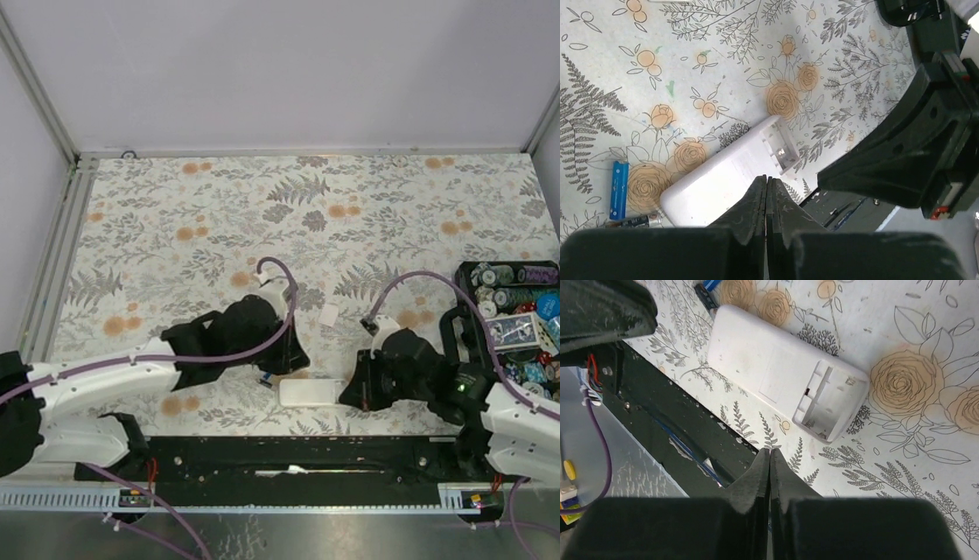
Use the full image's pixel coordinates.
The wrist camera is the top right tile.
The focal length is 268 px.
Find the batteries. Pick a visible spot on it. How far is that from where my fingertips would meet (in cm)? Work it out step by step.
Where the fingertips would meet: pixel (769, 184), depth ≈ 14.9 cm
Batteries: pixel (619, 189), depth ≈ 19.0 cm
Ahead = object depth - fingertip depth = 19.0 - 14.9 = 4.1 cm
Right of the fingertips ≈ -10.8 cm
Down from the fingertips ≈ 0.9 cm
Total distance = sqrt(ahead^2 + right^2 + down^2) = sqrt(4.1^2 + (-10.8)^2 + 0.9^2) = 11.6 cm
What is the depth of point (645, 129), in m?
0.203
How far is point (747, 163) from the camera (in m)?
0.235
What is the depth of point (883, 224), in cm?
38.4
